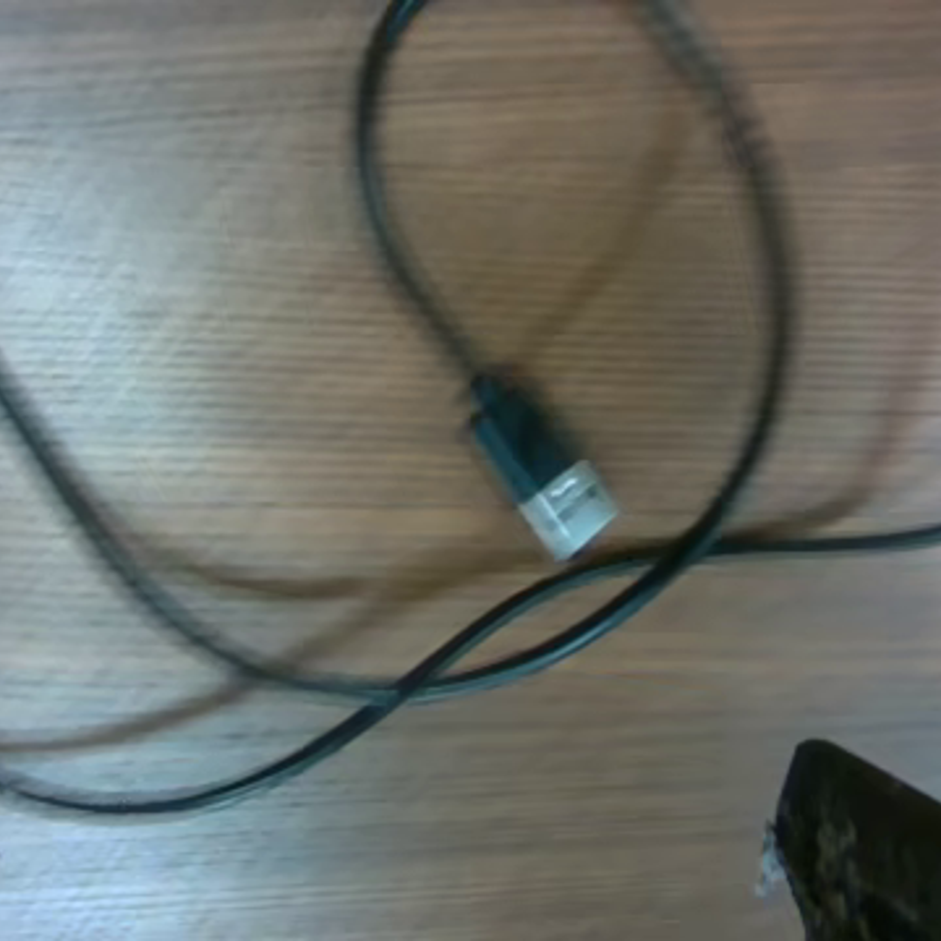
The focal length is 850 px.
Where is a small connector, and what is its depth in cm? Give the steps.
Position in the image: (552, 484)
Opposite edges: (477, 380), (592, 539)
Apparent size = √((592 - 477)² + (539 - 380)²) = 196 px
Real size ≈ 3.5 cm
Depth = focal length × real size / apparent size = 850 × 3.5 / 196 = 15.2 cm
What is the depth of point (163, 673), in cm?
15.8
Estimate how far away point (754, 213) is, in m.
0.149
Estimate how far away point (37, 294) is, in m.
0.144
